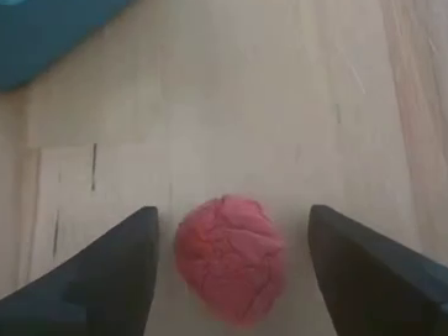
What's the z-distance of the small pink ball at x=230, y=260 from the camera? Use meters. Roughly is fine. Roughly 0.09 m.
